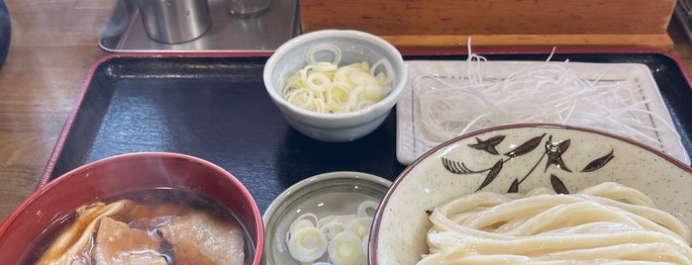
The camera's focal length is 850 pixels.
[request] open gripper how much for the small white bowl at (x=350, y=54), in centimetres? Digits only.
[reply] 9.4
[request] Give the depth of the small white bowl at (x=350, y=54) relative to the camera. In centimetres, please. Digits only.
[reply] 59.9
